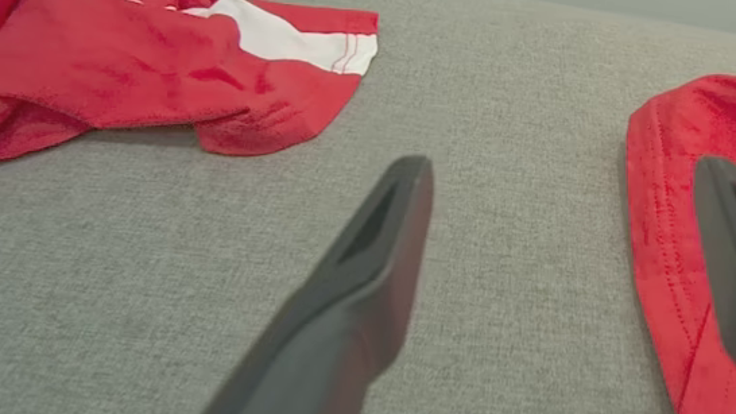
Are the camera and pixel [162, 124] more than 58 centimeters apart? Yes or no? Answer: No
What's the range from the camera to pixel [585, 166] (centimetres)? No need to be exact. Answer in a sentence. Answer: Pixel [585, 166] sits about 29 centimeters away.
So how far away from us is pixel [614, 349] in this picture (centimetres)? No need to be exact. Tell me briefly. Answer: 22 centimeters from the camera.
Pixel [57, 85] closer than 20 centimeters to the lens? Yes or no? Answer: No
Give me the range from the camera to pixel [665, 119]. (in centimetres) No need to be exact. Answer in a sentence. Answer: That's 27 centimeters.
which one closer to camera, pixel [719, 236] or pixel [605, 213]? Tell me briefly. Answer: Looks like pixel [719, 236].
